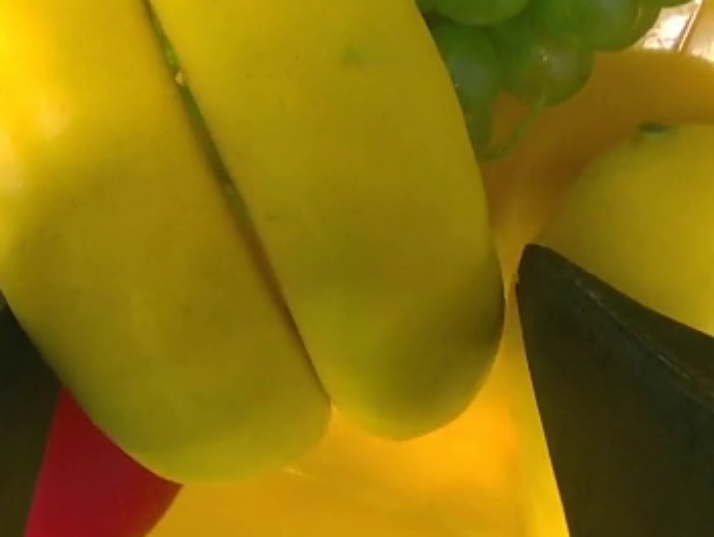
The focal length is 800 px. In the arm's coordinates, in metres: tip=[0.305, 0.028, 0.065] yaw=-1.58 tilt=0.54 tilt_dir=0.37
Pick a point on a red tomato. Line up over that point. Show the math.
Red tomato: pixel (96, 505)
Spot straight below the gripper: (293, 269)
Offset right in the picture ≈ -0.024 m
Offset up in the picture ≈ -0.025 m
Picture right, in the arm's axes = (cos(yaw), sin(yaw)) = (cos(-1.58), sin(-1.58)) = (-0.009, -1.000)
Picture up, in the arm's axes = (-sin(yaw), cos(yaw)) = (1.000, -0.009)
Move = offset right · picture right + offset up · picture up = -0.024 · (-0.009, -1.000) + (-0.025) · (1.000, -0.009) = (-0.025, 0.024) m
Goal = tip + move = (0.305, 0.028) + (-0.025, 0.024) = (0.280, 0.052) m
Length of the move = √((-0.025)² + 0.024²) = 0.035 m
Already lined up (within 0.02 m)? 0.035 ≥ 0.02, so no
